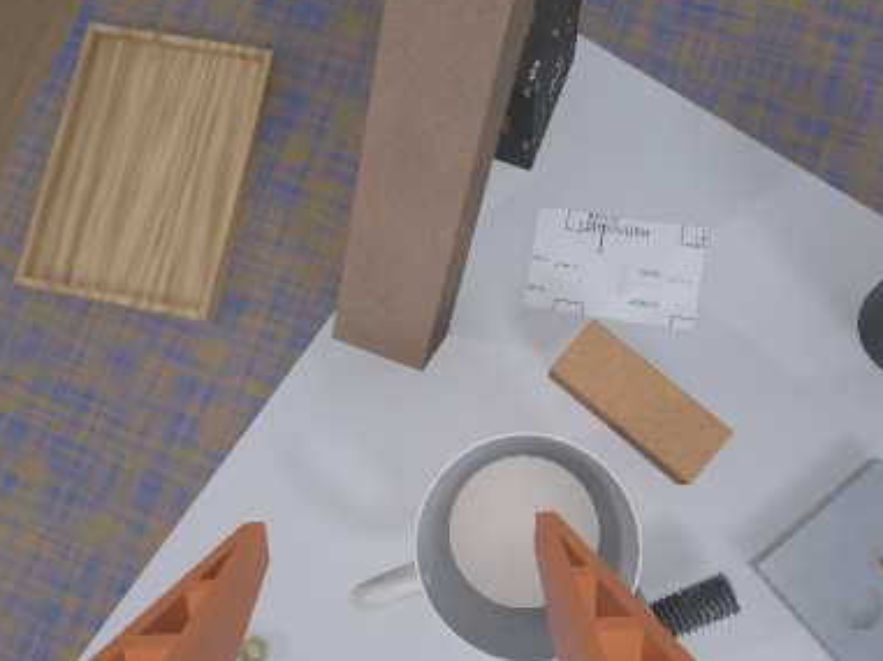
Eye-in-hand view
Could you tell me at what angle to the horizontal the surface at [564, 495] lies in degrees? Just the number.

0

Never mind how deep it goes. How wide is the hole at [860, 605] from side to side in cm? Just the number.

2.1

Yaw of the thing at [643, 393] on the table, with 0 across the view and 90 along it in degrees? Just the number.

41

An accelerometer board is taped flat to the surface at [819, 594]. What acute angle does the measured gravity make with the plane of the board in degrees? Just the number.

90

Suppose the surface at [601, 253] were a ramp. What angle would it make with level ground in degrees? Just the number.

0

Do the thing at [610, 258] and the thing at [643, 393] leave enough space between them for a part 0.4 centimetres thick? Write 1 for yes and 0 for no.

1

